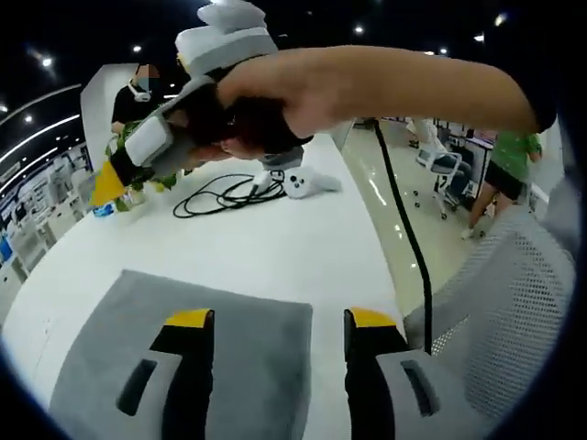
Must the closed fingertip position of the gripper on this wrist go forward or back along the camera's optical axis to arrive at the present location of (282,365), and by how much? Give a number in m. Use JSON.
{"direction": "forward", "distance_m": 0.027}

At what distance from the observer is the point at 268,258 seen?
0.286 m

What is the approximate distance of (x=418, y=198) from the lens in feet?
6.779

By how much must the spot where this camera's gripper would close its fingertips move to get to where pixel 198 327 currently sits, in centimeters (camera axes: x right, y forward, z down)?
(-4.2, -4.5, 0.1)

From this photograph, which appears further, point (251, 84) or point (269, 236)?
point (269, 236)

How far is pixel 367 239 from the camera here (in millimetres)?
303

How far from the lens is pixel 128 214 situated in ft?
1.584

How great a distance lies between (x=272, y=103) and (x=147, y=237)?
0.414 m

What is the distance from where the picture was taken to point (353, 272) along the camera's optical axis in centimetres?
24.8

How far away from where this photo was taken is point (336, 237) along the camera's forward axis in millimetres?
315

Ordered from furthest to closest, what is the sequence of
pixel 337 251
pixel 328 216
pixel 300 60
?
pixel 328 216 > pixel 337 251 > pixel 300 60

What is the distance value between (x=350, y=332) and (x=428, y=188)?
304.2cm

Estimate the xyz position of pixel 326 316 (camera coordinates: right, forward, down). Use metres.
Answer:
(0.043, 0.196, 0.104)

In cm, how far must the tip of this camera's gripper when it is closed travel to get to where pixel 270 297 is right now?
11.1

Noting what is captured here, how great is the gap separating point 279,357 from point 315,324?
0.176 feet

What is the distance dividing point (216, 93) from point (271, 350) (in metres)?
0.224

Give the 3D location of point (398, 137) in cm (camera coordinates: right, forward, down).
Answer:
(310.0, 443.5, -241.7)

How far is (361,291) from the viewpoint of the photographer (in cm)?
21.9

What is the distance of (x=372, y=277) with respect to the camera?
0.236m

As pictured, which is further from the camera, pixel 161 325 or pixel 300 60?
pixel 161 325

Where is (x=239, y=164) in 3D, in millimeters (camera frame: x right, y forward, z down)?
(-200, 765, -243)

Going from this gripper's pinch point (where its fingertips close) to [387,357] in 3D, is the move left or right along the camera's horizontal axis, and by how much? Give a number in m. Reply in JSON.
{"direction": "right", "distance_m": 0.043}

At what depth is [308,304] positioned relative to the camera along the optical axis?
0.212m

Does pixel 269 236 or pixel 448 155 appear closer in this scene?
pixel 269 236

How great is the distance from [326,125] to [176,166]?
0.369 ft

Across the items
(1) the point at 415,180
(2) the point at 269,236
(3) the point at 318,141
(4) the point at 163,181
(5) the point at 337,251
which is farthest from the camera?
(1) the point at 415,180

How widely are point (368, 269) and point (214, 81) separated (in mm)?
271
